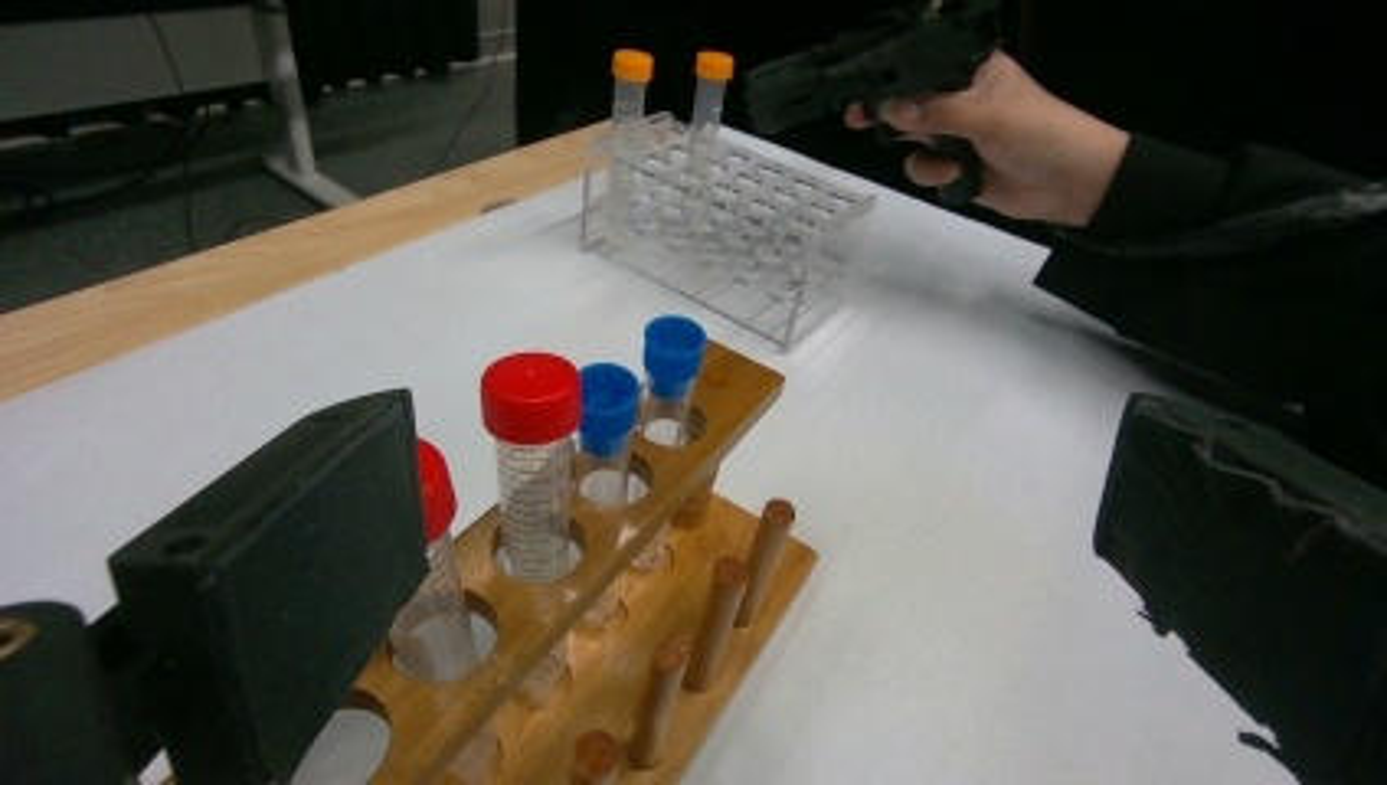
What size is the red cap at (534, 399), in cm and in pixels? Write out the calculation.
Actual size ~ 2.0 cm
Edge pixels: (482, 399), (580, 399)
Size in pixels = 580 - 482 = 98 px
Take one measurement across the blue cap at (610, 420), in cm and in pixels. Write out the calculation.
Actual size ~ 2.2 cm
Edge pixels: (610, 364), (610, 456)
Size in pixels = 456 - 364 = 92 px
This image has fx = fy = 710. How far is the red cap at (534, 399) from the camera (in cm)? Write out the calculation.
Distance from the camera = focal length * actual size / size in pixels = 710 * 2.0 / 98 = 14.5 cm
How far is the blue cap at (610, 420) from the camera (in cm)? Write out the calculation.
Distance from the camera = focal length * actual size / size in pixels = 710 * 2.2 / 92 = 17.0 cm
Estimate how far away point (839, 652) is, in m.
0.26
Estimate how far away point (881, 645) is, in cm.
26.5
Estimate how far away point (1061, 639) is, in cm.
27.9
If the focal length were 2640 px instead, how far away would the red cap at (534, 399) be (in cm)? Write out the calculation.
Distance from the camera = focal length * actual size / size in pixels = 2640 * 2.0 / 98 = 53.9 cm
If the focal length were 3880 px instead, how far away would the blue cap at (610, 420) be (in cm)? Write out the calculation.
Distance from the camera = focal length * actual size / size in pixels = 3880 * 2.2 / 92 = 92.8 cm
